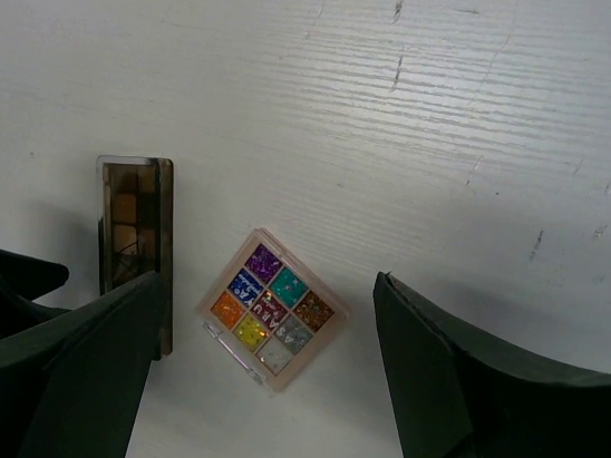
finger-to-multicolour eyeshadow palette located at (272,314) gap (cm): 10.3
